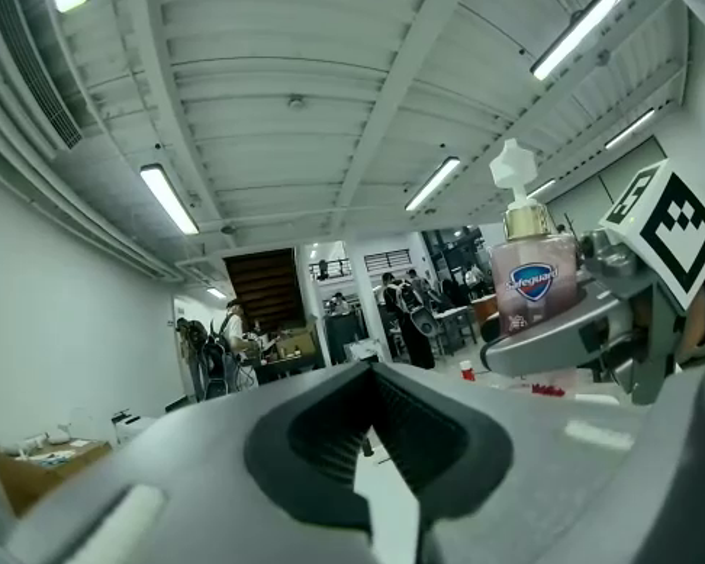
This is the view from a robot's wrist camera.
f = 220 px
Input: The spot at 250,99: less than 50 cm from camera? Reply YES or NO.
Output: NO
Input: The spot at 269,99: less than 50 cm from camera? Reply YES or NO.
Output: NO
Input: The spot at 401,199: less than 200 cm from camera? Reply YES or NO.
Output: NO
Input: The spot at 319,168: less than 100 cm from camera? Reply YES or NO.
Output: NO
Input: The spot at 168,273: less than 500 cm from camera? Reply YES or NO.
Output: YES
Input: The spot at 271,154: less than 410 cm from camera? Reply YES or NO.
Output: YES
